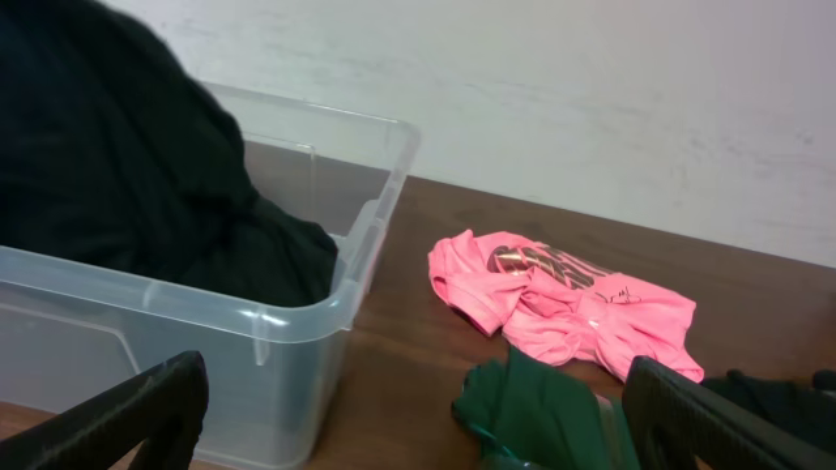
Sweeping sideways from the photo's centre, which direction gets you to the black garment at <146, 229> before you hit the edge, left or right?
Left.

In photo terms, if a rope tied to the black garment at <146, 229> is pulled leftwards, does the black garment at <146, 229> move toward the centre or away from the centre?
Away from the centre.

Pushed sideways the long way to the frame's border, which border does the pink shirt at <570, 308> hit, right or left?
Left.

